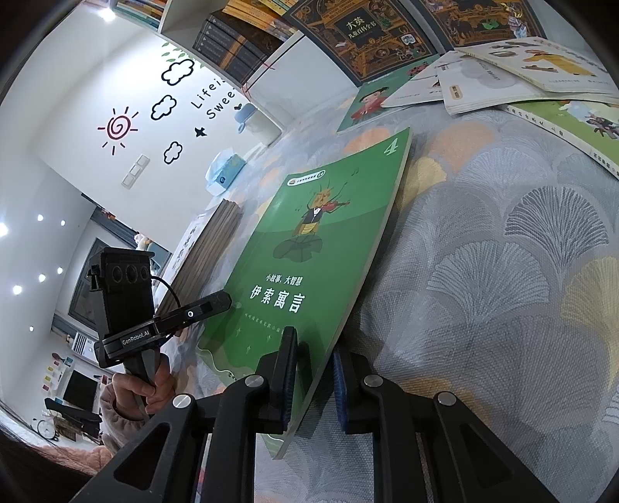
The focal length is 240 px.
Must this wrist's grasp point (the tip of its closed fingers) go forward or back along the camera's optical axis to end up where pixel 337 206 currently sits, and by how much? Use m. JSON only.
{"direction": "forward", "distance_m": 0.042}

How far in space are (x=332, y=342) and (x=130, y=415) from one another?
285 mm

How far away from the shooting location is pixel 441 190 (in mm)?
118

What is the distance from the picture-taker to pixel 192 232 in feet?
1.347

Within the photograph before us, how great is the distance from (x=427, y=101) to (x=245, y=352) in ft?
0.888

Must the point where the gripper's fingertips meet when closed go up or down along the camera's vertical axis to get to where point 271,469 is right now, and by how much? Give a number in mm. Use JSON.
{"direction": "down", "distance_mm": 76}

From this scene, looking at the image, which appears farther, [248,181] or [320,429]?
[248,181]

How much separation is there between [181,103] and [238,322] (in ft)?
6.459

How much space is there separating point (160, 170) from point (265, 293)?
169.7 centimetres

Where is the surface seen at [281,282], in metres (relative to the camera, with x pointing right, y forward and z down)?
(-0.022, 0.173, 0.006)

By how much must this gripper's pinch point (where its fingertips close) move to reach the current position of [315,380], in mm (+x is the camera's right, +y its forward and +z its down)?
(1, -19, 16)

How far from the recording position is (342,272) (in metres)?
0.133

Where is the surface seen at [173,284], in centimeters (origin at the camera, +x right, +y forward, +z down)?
(-19.5, 29.7, 1.6)

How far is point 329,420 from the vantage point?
100 millimetres

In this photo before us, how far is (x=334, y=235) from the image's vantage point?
155mm

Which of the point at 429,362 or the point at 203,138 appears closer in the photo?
the point at 429,362

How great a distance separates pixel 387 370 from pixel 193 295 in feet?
0.991

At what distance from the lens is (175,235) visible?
58.28 inches

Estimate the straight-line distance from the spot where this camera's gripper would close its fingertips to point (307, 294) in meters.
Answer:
0.029

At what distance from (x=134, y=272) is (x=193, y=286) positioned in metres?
0.107

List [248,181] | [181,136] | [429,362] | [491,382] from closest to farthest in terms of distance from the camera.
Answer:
[491,382]
[429,362]
[248,181]
[181,136]

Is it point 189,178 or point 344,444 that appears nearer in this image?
point 344,444

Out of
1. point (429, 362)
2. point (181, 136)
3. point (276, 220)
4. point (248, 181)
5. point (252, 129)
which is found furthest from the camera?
point (181, 136)

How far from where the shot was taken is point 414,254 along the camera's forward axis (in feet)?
0.372

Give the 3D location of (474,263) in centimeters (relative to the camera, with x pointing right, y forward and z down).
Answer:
(7.2, 8.7, -0.5)

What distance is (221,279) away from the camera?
277 mm

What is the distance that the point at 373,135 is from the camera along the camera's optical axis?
20.4cm
